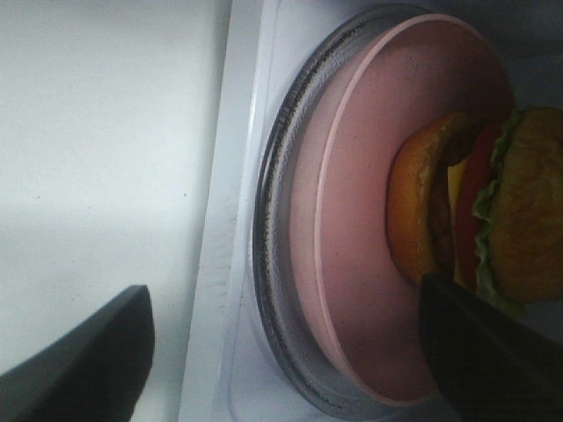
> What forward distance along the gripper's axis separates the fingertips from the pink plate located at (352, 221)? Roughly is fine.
10 cm
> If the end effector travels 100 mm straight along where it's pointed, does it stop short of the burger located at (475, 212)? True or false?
false
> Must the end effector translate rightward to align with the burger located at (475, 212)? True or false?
true
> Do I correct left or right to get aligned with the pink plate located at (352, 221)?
right
